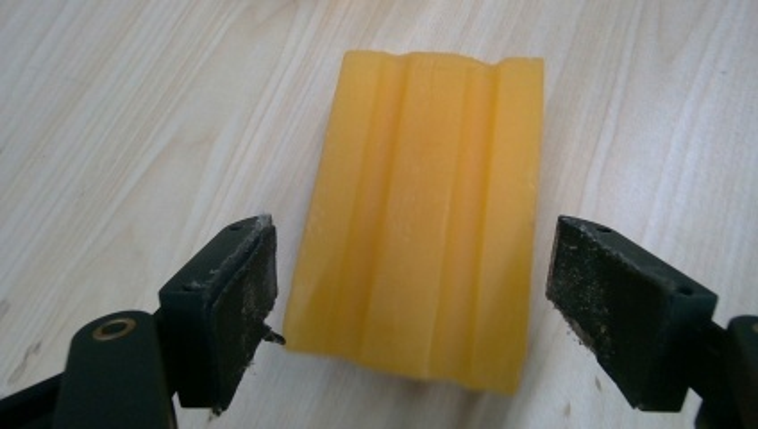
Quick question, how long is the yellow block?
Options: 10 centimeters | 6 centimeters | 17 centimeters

10 centimeters

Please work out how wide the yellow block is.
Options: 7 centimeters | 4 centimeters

7 centimeters

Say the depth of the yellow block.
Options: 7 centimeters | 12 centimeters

12 centimeters

